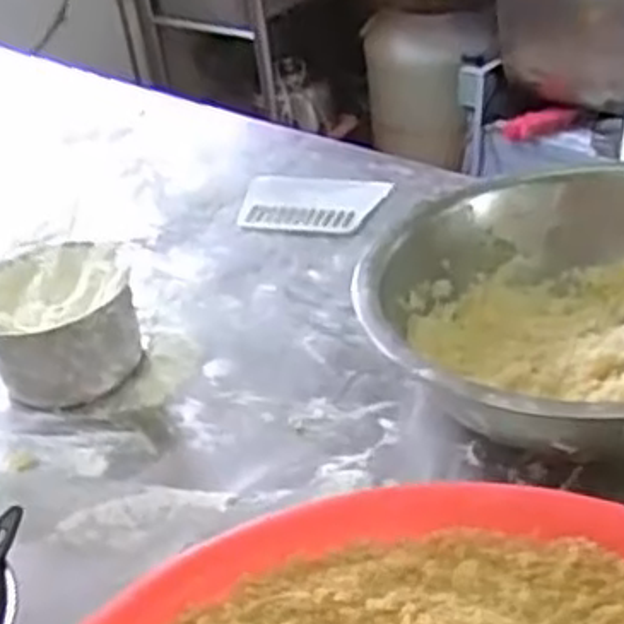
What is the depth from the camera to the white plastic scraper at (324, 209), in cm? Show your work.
Opposite edges: (242, 200), (377, 207)
True span parallel to the image plane ≈ 15.1 cm
Span in pixels = √((377 - 242)² + (207 - 200)²) = 135 px
Focal length ≈ 1010 px
Depth = focal length × true span / span in pixels = 1010 × 15.1 / 135 = 113.0 cm
